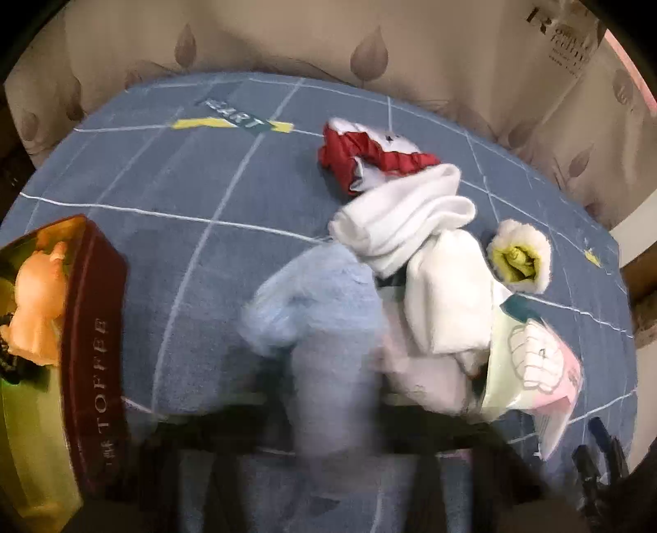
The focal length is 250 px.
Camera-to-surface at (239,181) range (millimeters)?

About 174 millimetres.

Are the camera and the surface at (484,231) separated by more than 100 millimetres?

Yes.

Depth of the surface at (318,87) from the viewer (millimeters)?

About 261 millimetres.

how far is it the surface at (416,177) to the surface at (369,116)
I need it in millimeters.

About 179 millimetres.

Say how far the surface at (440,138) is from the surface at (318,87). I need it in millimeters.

About 173 millimetres.

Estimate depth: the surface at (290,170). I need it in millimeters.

About 186 millimetres.

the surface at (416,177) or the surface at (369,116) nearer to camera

The surface at (416,177).

